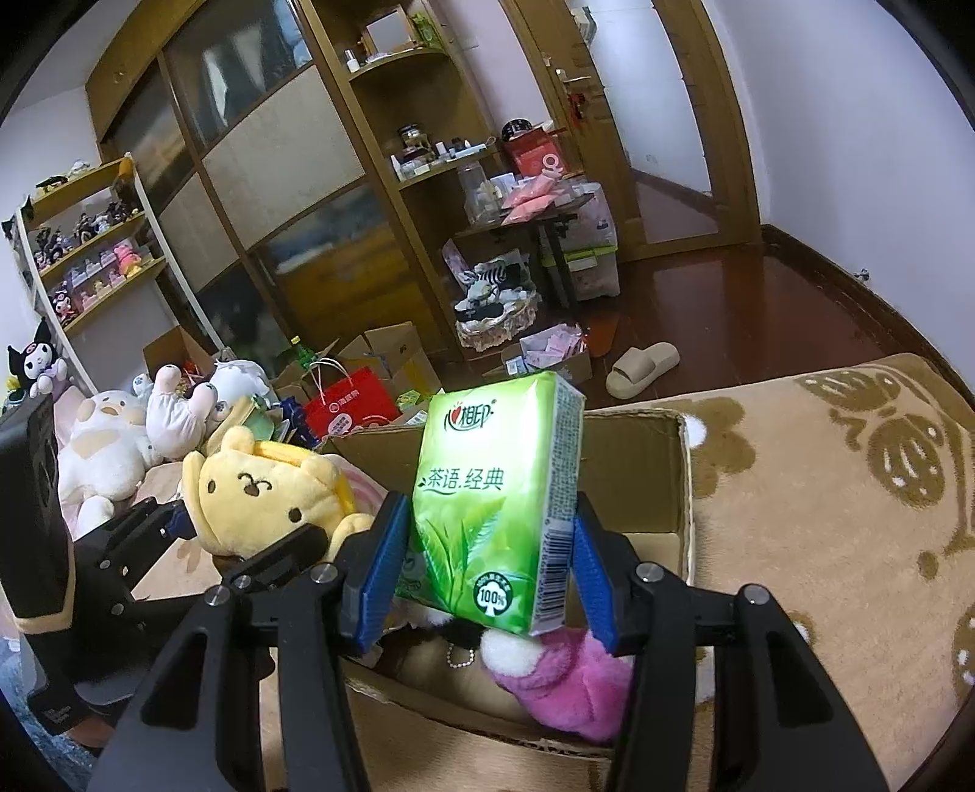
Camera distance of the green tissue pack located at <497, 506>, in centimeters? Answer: 10 centimeters
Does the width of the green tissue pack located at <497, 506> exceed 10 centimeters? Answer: nope
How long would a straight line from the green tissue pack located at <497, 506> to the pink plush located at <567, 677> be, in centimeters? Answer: 6 centimeters
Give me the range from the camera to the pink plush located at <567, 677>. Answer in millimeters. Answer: 90 millimeters
